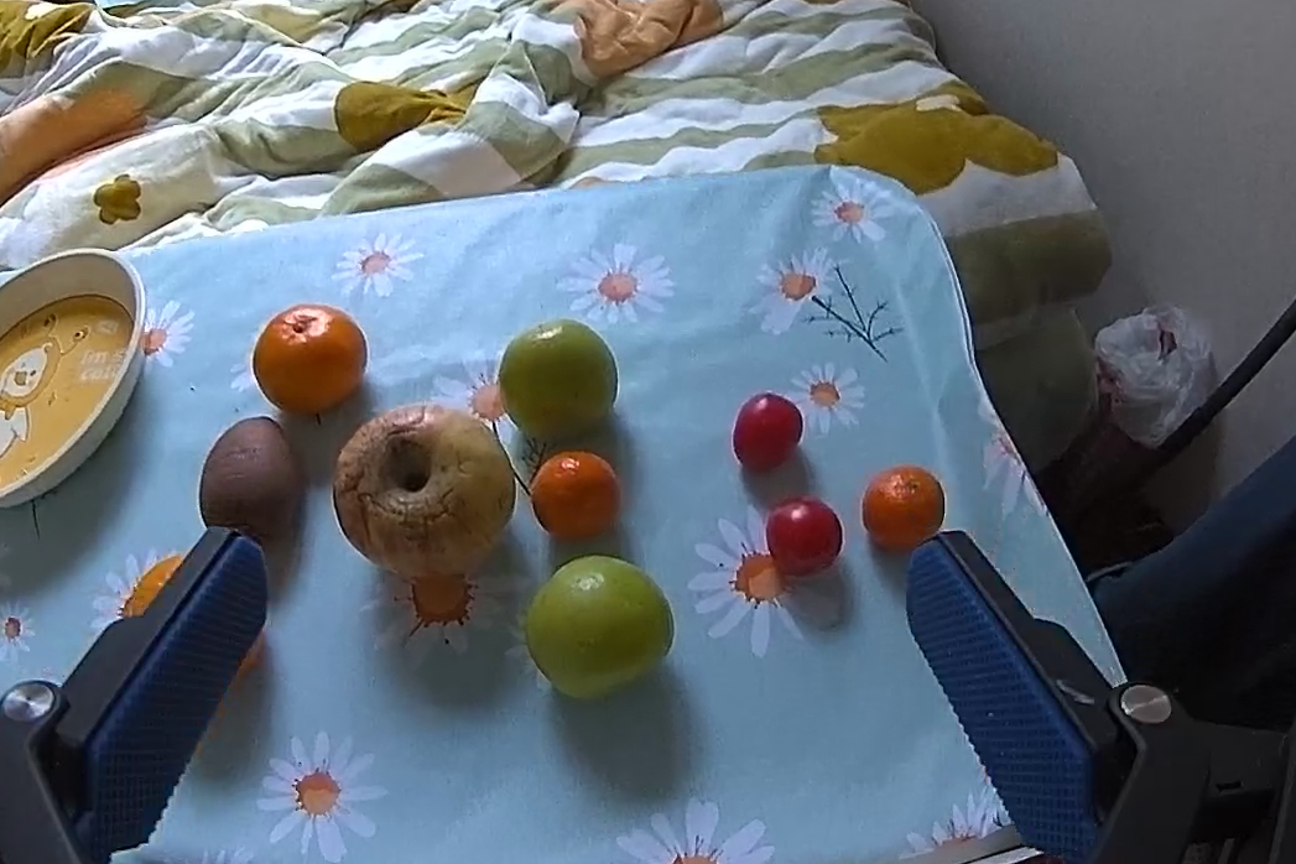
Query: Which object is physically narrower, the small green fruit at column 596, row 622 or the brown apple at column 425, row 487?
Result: small green fruit
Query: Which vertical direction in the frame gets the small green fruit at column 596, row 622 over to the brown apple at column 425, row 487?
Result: up
